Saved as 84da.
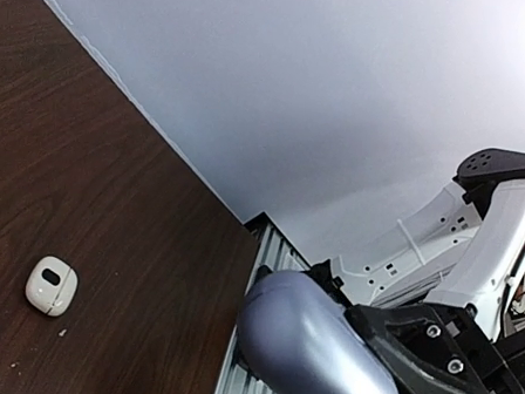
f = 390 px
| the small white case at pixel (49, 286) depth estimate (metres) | 0.313 |
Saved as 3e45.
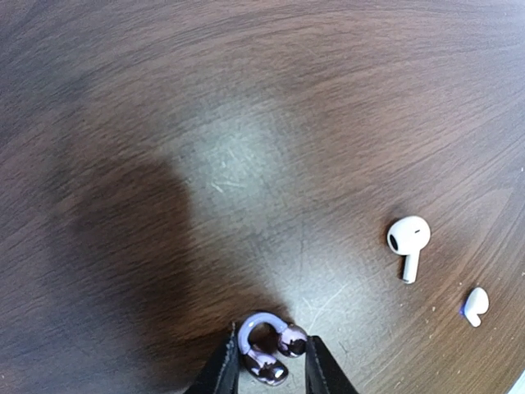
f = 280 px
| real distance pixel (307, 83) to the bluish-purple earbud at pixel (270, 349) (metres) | 0.105 |
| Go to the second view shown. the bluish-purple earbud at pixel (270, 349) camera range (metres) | 0.099 |
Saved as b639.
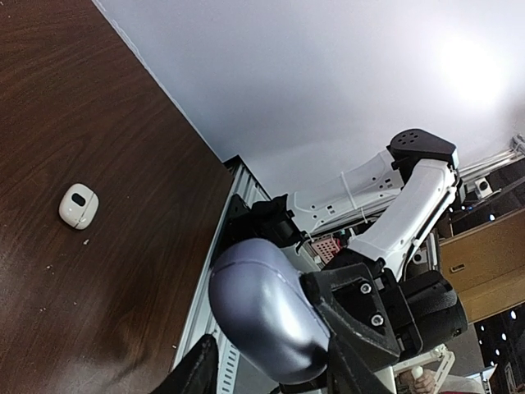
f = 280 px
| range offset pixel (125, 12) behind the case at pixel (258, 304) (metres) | 0.377 |
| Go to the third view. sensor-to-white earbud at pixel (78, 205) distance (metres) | 0.269 |
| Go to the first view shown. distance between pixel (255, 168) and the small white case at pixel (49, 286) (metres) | 0.429 |
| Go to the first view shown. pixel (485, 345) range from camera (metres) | 0.158 |
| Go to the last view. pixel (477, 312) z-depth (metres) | 2.156 |
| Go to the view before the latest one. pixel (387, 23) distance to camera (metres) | 0.110 |
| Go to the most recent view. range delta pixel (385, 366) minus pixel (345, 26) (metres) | -0.335 |
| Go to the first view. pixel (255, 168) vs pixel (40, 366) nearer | pixel (40, 366) |
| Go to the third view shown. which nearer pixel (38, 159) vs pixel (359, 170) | pixel (38, 159) |
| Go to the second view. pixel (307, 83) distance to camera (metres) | 0.099 |
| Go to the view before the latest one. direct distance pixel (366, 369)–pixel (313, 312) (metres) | 0.050 |
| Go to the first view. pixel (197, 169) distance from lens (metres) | 0.702 |
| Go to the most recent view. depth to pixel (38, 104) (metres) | 0.264 |
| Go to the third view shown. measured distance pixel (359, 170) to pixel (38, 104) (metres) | 0.493 |
